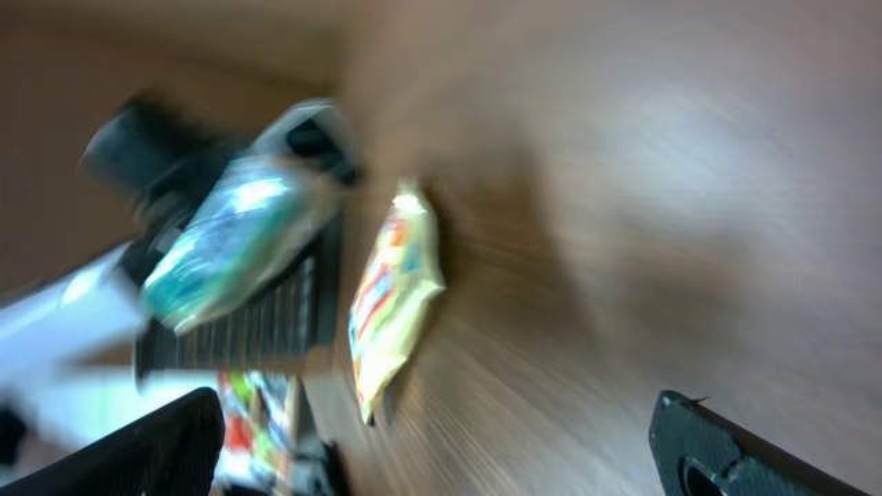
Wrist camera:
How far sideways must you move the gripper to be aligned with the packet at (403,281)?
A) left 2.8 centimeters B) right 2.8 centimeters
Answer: A)
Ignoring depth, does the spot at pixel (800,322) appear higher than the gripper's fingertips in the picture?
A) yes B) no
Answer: A)
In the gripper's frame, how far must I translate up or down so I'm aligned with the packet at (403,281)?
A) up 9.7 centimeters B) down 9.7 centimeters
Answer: B)
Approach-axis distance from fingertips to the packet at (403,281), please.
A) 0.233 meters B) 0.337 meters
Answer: A)
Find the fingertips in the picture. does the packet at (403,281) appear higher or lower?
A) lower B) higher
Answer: B)
